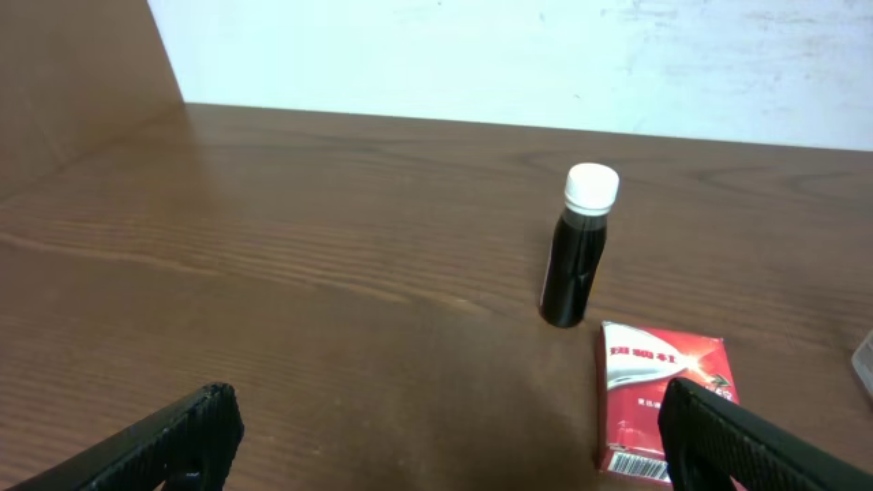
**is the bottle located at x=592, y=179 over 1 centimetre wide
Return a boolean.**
true

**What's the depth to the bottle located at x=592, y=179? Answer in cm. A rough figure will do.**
25 centimetres.

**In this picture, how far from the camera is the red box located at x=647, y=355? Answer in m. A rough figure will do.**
Roughly 0.26 metres.

